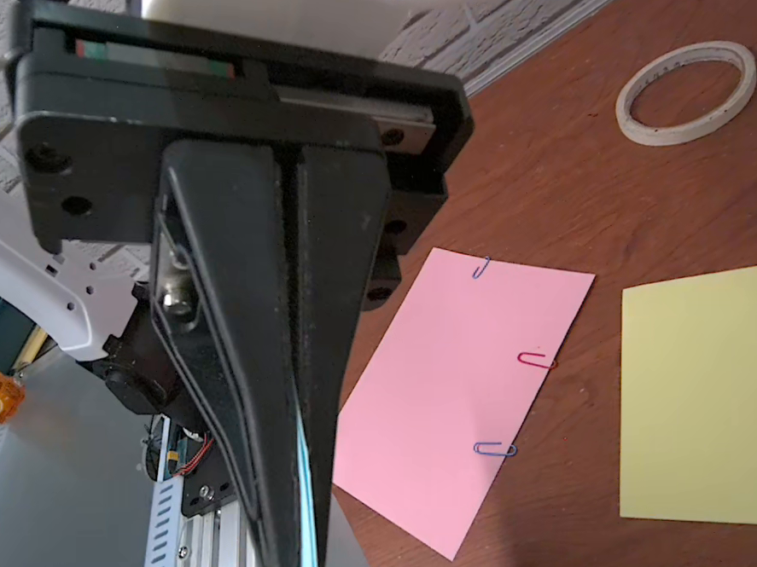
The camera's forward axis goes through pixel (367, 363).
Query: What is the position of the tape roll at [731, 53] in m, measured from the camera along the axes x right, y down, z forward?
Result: 0.284, -0.208, 0.424
